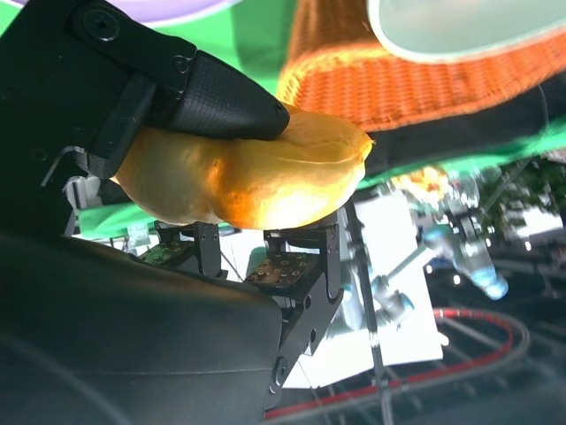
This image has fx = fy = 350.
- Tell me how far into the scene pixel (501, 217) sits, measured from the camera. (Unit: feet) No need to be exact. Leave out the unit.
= 12
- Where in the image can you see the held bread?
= (265, 176)
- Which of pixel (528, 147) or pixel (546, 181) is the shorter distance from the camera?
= pixel (528, 147)
